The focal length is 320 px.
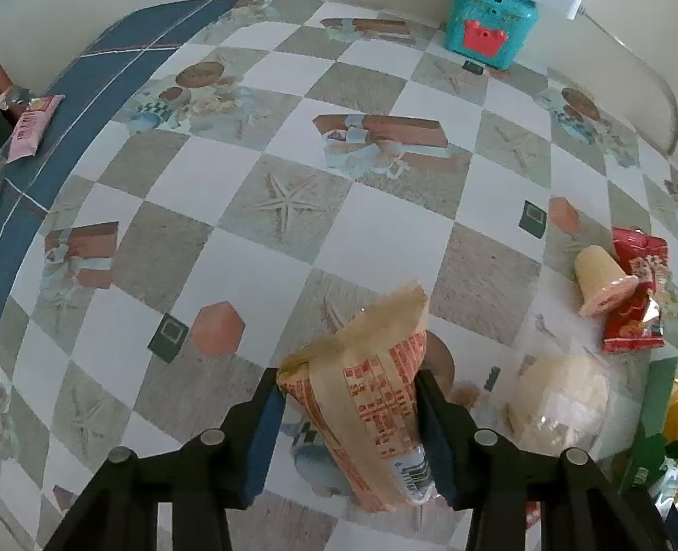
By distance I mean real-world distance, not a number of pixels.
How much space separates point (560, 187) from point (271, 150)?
0.712ft

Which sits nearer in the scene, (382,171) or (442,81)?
(382,171)

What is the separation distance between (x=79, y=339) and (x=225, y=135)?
177 mm

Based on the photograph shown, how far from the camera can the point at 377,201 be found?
0.191 m

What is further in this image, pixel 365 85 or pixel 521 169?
pixel 365 85

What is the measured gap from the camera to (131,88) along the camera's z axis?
0.240m

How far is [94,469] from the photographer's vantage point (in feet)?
0.437

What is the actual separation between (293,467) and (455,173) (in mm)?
203

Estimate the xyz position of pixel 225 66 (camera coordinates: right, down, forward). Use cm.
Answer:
(-10.6, -19.6, 24.0)

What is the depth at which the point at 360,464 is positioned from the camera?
0.330 ft

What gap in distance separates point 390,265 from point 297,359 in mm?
90

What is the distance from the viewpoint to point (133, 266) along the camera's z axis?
0.177 meters

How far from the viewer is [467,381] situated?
15.7 centimetres

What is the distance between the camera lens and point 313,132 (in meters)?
0.209

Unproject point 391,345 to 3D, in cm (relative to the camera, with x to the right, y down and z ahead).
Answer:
(1.7, 2.2, 10.0)

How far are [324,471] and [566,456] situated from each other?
12.0 centimetres

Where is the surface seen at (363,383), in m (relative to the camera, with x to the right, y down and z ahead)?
(0.008, 0.034, 0.096)

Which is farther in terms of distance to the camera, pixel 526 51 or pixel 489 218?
pixel 526 51

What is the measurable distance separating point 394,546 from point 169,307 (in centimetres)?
18.7

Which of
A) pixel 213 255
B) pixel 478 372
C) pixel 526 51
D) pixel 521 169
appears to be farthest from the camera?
pixel 526 51

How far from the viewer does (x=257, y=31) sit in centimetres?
26.2

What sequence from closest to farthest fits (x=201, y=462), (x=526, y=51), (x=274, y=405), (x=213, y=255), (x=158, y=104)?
(x=201, y=462)
(x=274, y=405)
(x=213, y=255)
(x=158, y=104)
(x=526, y=51)

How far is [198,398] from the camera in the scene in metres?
0.153
